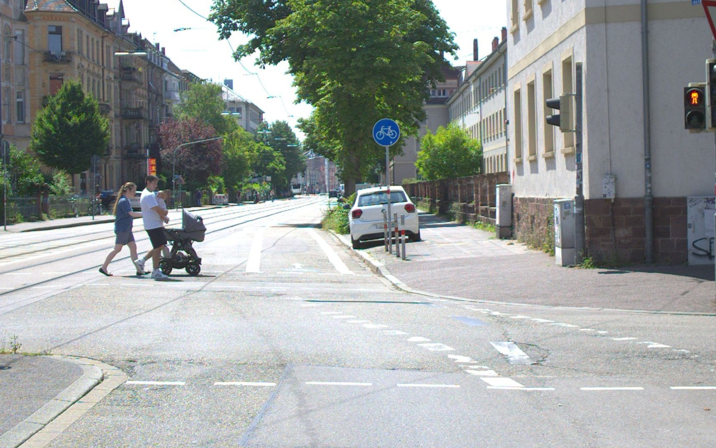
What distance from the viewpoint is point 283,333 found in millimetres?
14956

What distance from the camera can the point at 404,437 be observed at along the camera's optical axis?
9.06 m

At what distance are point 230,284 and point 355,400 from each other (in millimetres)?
12657

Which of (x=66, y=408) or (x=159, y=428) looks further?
(x=66, y=408)

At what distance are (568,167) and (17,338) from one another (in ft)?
48.8

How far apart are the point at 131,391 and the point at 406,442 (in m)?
2.92

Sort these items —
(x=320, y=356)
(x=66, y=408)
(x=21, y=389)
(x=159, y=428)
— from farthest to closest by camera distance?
(x=320, y=356) → (x=21, y=389) → (x=66, y=408) → (x=159, y=428)

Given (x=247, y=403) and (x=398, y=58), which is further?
(x=398, y=58)

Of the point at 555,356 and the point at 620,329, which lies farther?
the point at 620,329

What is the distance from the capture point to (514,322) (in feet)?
53.7

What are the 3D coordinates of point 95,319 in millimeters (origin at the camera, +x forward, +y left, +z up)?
(16635, 3006, -1085)

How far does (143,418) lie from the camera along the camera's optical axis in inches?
387

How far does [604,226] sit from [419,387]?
12591 mm

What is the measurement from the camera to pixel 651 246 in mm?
22961

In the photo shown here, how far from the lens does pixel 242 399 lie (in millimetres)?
10573

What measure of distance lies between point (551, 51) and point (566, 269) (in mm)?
7164

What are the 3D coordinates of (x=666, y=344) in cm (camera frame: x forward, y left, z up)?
(1388, -295, -115)

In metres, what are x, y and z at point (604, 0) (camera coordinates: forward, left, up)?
(23.13, -3.93, 3.54)

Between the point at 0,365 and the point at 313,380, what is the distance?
100 inches

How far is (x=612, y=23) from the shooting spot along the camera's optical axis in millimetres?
23070

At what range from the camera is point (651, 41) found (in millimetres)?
22907

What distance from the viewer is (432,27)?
6224 centimetres

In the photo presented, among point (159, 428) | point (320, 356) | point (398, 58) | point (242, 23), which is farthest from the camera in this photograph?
point (242, 23)
